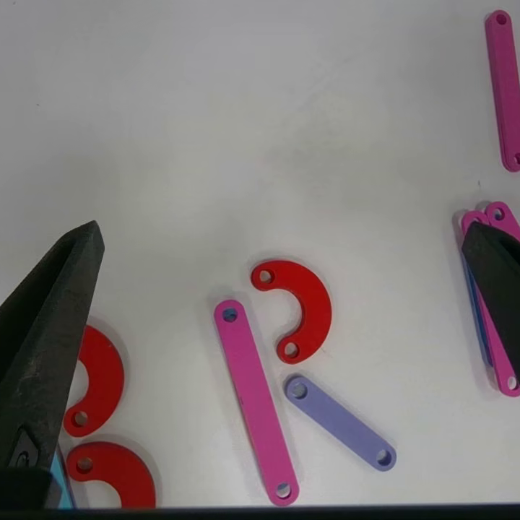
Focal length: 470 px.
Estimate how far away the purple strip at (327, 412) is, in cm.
31.2
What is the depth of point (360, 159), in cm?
33.3
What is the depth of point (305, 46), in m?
0.340
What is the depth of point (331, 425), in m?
0.299
